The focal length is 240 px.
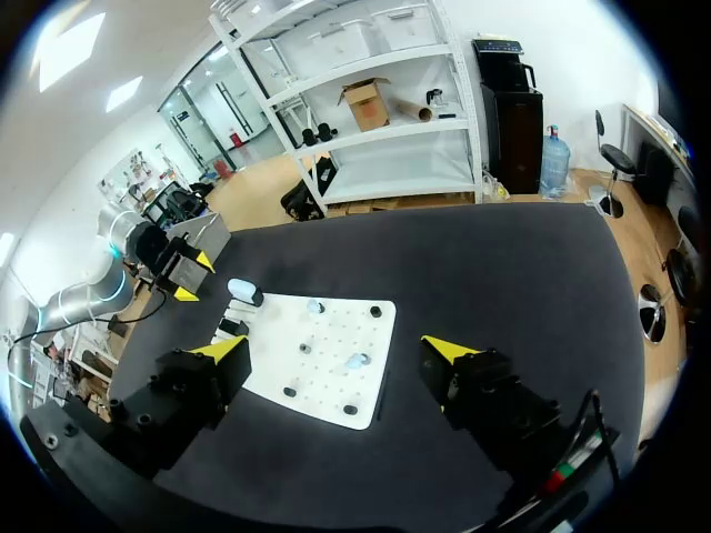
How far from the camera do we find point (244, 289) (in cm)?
34.2

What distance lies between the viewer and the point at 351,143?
4.191 feet

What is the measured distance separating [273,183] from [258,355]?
285.7 centimetres

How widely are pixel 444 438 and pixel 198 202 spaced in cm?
293.7

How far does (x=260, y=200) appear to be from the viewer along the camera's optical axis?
264.0 cm

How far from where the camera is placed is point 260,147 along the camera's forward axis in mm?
3809

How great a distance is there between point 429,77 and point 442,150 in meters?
0.61

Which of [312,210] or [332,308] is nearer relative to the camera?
[332,308]

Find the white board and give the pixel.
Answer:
(332, 402)

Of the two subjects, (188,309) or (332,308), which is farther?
(188,309)

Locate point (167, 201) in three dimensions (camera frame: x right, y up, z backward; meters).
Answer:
(-2.063, 0.681, -2.164)

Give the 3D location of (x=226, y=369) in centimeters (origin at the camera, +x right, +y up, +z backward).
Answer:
(-4.9, -4.7, -8.3)

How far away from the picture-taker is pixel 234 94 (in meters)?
2.86

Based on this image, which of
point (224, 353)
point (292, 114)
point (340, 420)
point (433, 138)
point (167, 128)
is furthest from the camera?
point (167, 128)

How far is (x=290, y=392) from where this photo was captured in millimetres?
243

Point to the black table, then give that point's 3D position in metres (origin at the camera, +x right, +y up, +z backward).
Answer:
(500,267), at (0.209, -0.011, -0.258)

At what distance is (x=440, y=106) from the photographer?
1132 mm

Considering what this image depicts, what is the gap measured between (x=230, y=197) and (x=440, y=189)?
3012 millimetres

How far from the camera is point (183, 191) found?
232.4cm

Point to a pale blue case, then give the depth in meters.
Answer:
(241, 291), 0.344 meters
